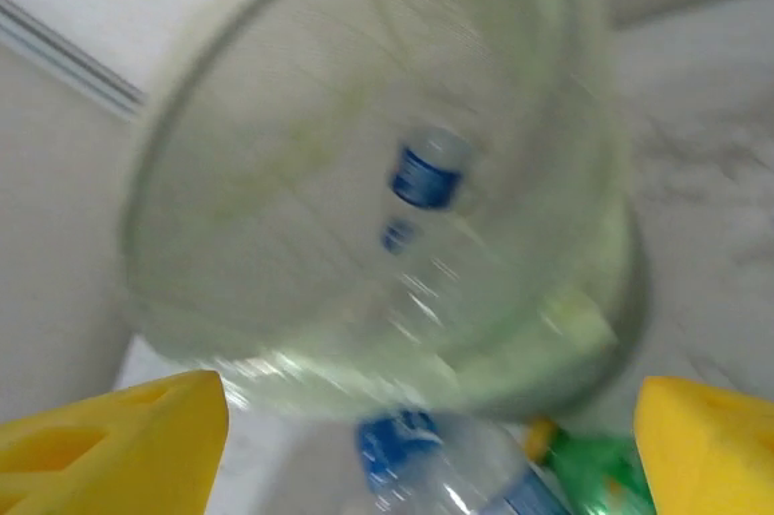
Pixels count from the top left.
### How far sideways must you move the gripper to be aligned with the green bottle at (x=599, y=474) in cm? Digits only. Use signs: + is left.
-10.0

### In the wrist image, what vertical offset does the yellow cap at (x=543, y=428) have from the end effector's pointing axis in cm? Digits only. Use signs: + is up.
-21.7

### Where does the yellow cap at (x=543, y=428) sit laterally compared with the fingertips in cm? Digits only. Use signs: + is left.
-7.5

### The green bottle at (x=599, y=474): how far above or below the gripper axis, as the wrist camera sees it in cm? Digits only. Use signs: + is up.
-20.8

### What depth does the camera see the yellow cap at (x=543, y=428) at in cm? Digits only.
35.3

